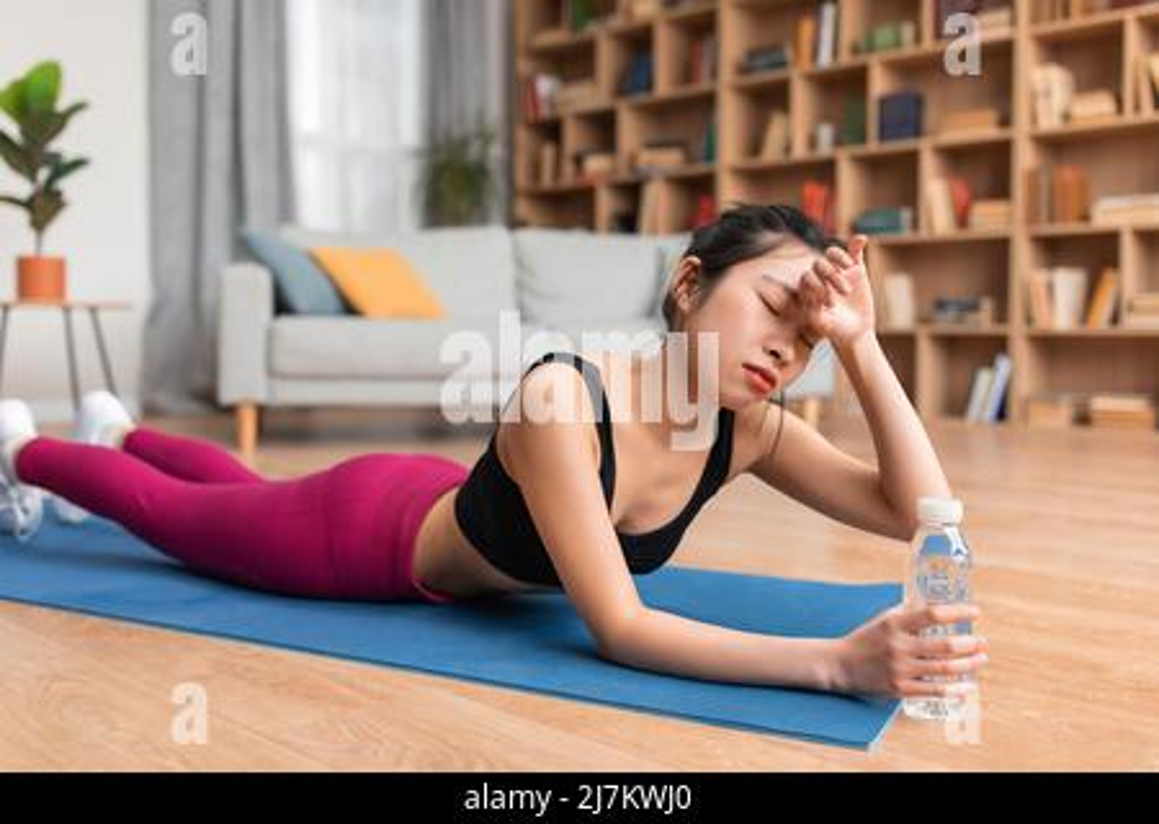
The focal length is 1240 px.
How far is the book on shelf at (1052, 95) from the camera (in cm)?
480.1
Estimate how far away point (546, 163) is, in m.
6.551
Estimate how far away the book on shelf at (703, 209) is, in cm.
595.7
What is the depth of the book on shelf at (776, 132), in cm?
568.8
